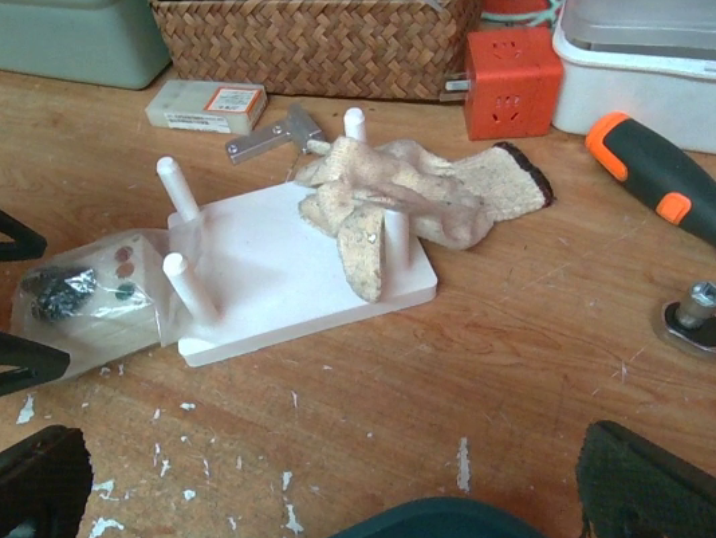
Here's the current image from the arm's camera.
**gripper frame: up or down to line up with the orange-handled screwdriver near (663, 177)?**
You'd move down.

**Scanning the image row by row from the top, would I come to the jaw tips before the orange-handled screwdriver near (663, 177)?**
No.

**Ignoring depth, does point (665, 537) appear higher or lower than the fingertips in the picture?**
In the picture, point (665, 537) appears lower than the fingertips.

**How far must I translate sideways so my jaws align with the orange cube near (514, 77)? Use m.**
Approximately 0.122 metres right.

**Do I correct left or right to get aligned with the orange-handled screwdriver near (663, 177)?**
Confirmed: right.

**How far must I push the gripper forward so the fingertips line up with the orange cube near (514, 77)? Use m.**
I'd say 0.311 metres.

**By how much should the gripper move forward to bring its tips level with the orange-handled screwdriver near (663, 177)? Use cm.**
Roughly 24.6 centimetres.

